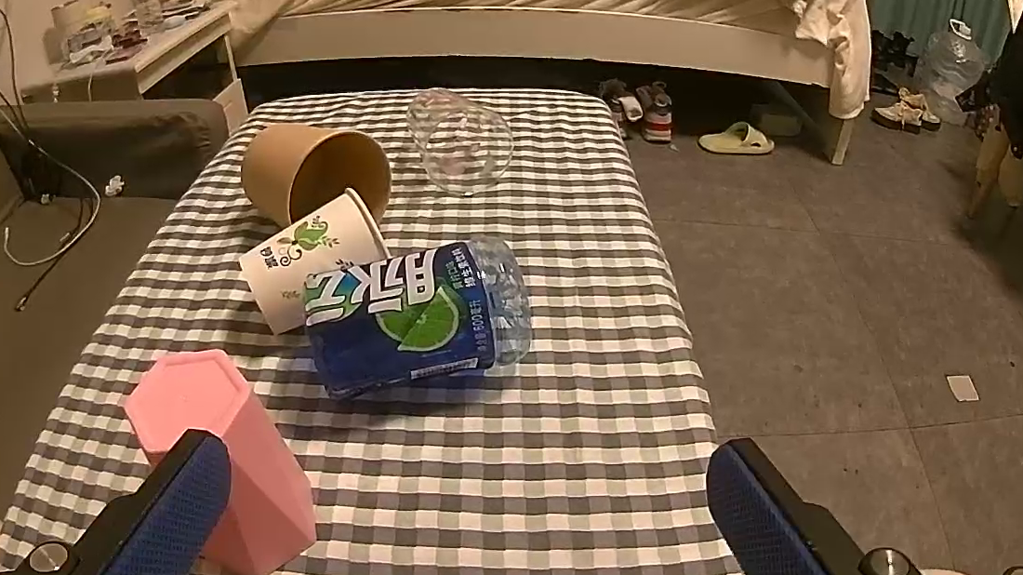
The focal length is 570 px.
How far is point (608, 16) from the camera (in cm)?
134.4
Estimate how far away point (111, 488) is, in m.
0.250
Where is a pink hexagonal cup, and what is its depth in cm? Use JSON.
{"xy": [267, 523], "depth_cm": 20.9}
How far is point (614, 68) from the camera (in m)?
1.630
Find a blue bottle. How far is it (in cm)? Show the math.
Location: (448, 308)
Opposite edges: (310, 343), (526, 293)
Size in pixels = √((526 - 310)² + (343 - 293)²) = 222 px
Physical size ≈ 11.0 cm
Distance = focal length × physical size / size in pixels = 570 × 11.0 / 222 = 28.2 cm
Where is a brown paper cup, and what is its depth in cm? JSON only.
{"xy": [298, 166], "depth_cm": 34.6}
